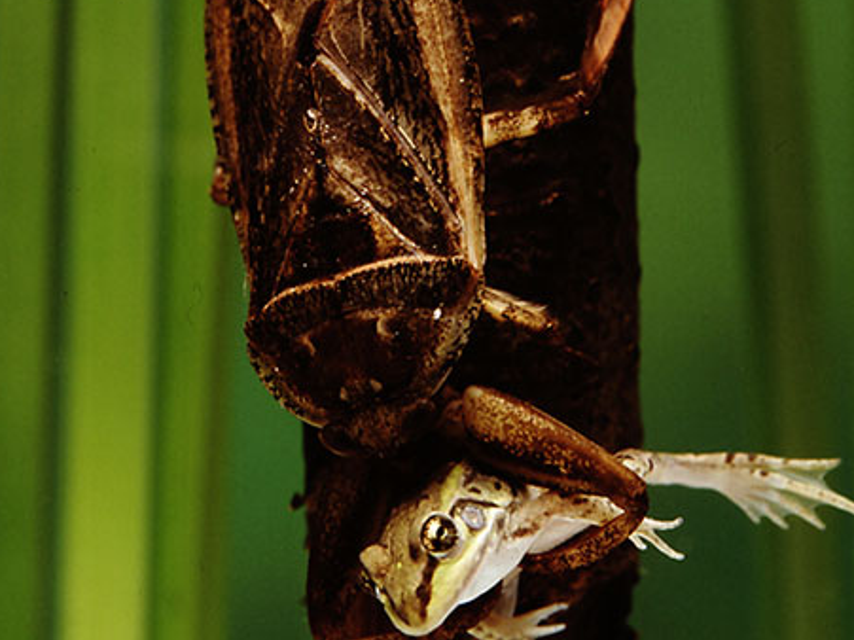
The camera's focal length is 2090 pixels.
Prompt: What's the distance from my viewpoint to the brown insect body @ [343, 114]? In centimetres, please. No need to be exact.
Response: 17

